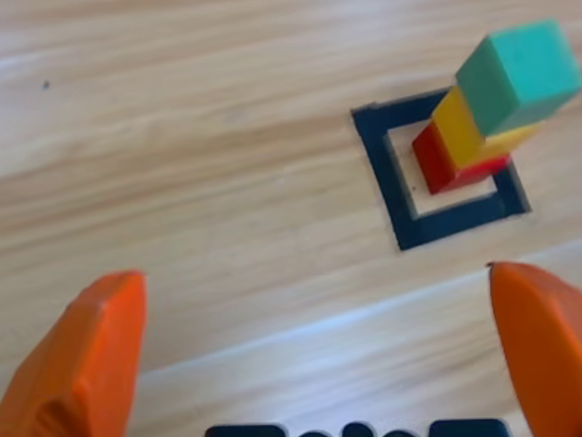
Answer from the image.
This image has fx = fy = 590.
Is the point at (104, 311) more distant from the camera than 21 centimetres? No
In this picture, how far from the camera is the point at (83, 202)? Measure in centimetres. 35.8 centimetres
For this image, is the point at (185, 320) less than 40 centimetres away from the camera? Yes
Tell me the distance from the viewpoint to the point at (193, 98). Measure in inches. 15.3 inches
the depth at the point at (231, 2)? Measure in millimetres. 414 millimetres
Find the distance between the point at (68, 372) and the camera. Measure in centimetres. 9.5 centimetres
